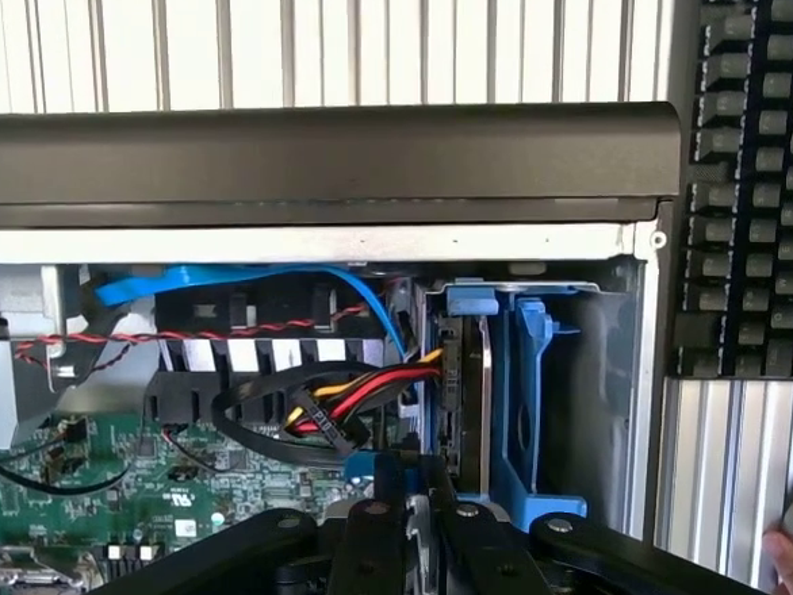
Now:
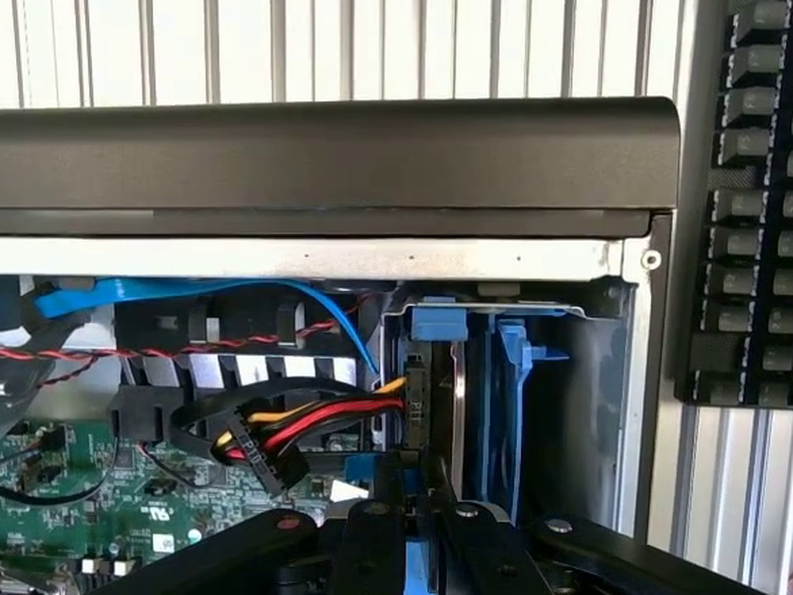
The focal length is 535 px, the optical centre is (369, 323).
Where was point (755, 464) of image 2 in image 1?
[732, 432]
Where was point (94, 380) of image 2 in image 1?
[119, 372]
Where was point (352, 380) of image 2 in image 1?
[379, 361]
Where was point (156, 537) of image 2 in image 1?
[178, 522]
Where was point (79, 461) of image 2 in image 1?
[101, 452]
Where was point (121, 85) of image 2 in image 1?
[135, 89]
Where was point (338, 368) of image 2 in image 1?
[367, 349]
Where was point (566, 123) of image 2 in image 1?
[585, 124]
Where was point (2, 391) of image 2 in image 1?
[71, 373]
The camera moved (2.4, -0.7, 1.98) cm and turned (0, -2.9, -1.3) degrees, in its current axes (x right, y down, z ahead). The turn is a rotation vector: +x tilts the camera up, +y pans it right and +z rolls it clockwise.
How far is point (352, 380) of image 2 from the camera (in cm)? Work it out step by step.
Match in image 1: (379, 361)
Lens distortion: small
With the camera's turn undone = (379, 361) rotated by (0, 2.9, 1.3) degrees = (405, 362)
Disparity in x = 405 - 352 = 53 px
Pixels from centre = 405 - 369 = 36 px
Depth = (focal length * move right - pixels from centre * move ahead) / disparity = (535 * 2.4 - 36 * 1.98) / 53 = (1284 - 71.28) / 53 = 1212.72 / 53 = 22.9 cm
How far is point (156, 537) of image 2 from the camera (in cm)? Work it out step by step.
Match in image 1: (178, 522)
Lens distortion: small
With the camera's turn undone = (178, 522) rotated by (0, 2.9, 1.3) degrees = (204, 515)
Disparity in x = 204 - 156 = 48 px
Pixels from centre = 204 - 369 = -165 px
Depth = (focal length * move right - pixels from centre * move ahead) / disparity = (535 * 2.4 - (-165) * 1.98) / 48 = (1284 - (-326.7)) / 48 = 1610.7 / 48 = 33.6 cm
